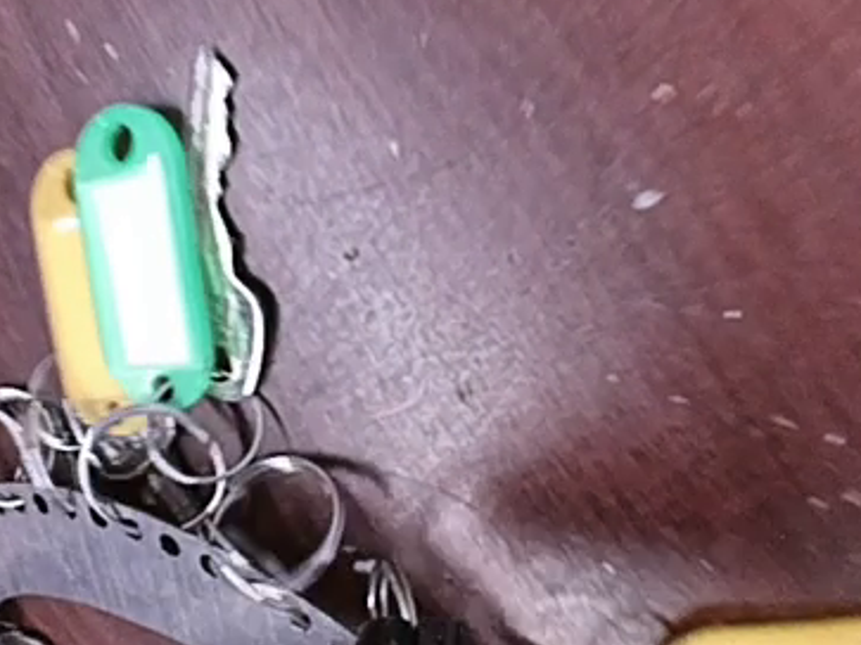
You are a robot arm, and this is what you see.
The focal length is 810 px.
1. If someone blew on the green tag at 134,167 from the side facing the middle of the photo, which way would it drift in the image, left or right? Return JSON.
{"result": "left"}
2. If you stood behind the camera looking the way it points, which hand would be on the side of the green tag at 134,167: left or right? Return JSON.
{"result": "left"}
